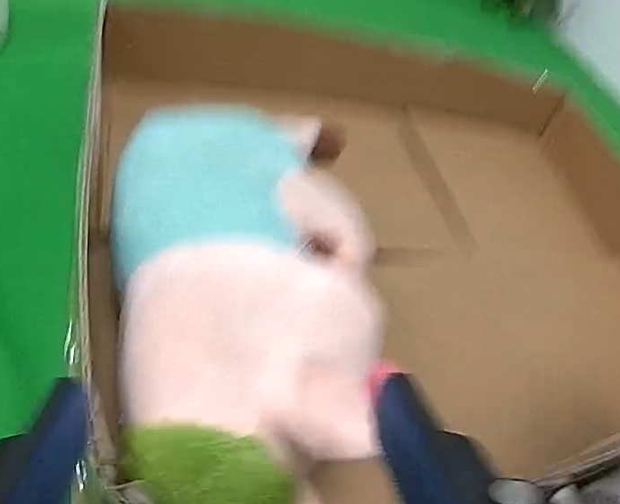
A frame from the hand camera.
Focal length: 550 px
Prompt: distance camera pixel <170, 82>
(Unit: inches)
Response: 17.2 inches

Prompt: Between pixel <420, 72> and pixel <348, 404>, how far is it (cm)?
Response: 36.5 centimeters

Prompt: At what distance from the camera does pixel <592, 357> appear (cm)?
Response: 35.0 centimeters

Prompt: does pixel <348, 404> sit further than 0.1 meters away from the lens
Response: yes

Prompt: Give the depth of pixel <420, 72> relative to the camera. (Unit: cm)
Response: 46.9 centimeters

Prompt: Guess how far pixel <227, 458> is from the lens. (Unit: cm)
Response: 16.3 centimeters

